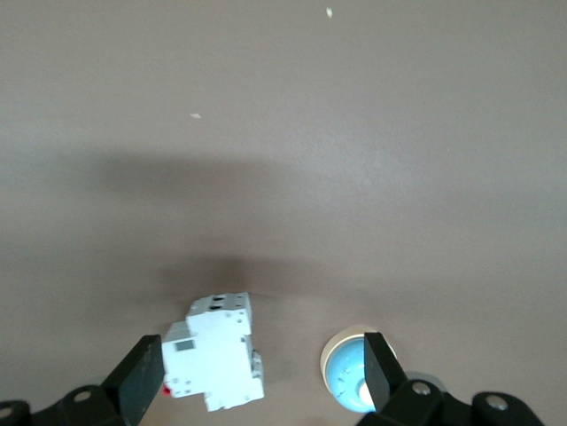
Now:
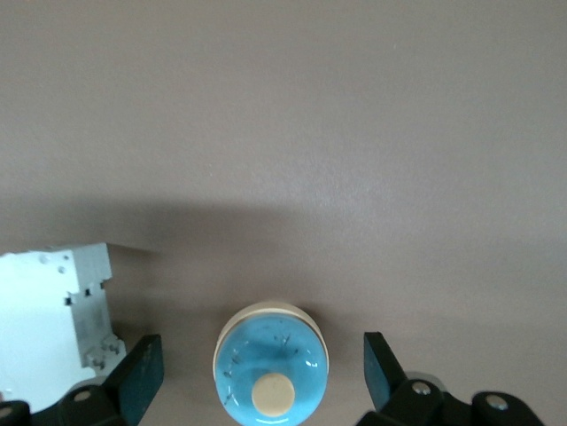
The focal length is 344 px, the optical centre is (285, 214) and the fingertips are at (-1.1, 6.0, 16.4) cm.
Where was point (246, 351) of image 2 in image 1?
[352, 366]
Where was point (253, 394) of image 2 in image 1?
[360, 392]
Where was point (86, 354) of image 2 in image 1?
[252, 370]
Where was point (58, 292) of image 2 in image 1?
[237, 334]
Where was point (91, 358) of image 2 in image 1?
[256, 372]
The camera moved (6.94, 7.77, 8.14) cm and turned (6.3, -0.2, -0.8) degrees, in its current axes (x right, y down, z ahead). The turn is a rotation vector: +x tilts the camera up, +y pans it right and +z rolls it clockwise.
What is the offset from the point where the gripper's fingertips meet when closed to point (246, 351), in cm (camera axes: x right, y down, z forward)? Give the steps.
Match in image 1: (352, 366)
Lens distortion: small
With the camera's turn undone = (352, 366) rotated by (-6.3, 0.2, 0.8) degrees = (355, 415)
Parallax in x = 355 − 246 = 109 px
Pixels from centre = 355 − 285 = 70 px
Depth = (focal length × move right − pixels from centre × move ahead) / parallax = (344 × 6.94 − 70 × 8.14) / 109 = (2387.36 − 569.8) / 109 = 1817.56 / 109 = 16.7 cm
Right of the camera = (x − centre x) × depth / focal length = (246 − 285) × 16.7 / 344 = -1.9 cm
Down from the camera = (y − centre y) × depth / focal length = (351 − 214) × 16.7 / 344 = 6.7 cm
From the fingertips = (right, down, depth) − fingertips = (-1.9, 6.7, 16.7) − (-1.1, 6.0, 16.4) = (-0.8, 0.7, 0.3) cm
Between the fingers? yes
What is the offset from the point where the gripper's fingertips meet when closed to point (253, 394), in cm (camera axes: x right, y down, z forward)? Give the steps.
Match in image 1: (360, 392)
Lens distortion: small
With the camera's turn undone = (360, 392) rotated by (-6.3, 0.2, 0.8) degrees = (363, 444)
Parallax in x = 363 − 253 = 110 px
Pixels from centre = 363 − 285 = 78 px
Depth = (focal length × move right − pixels from centre × move ahead) / parallax = (344 × 6.94 − 78 × 8.14) / 110 = (2387.36 − 634.92) / 110 = 1752.44 / 110 = 15.9 cm
Right of the camera = (x − centre x) × depth / focal length = (253 − 285) × 15.9 / 344 = -1.5 cm
Down from the camera = (y − centre y) × depth / focal length = (394 − 214) × 15.9 / 344 = 8.3 cm
From the fingertips = (right, down, depth) − fingertips = (-1.5, 8.3, 15.9) − (-1.1, 6.0, 16.4) = (-0.4, 2.3, -0.5) cm
Between the fingers? no
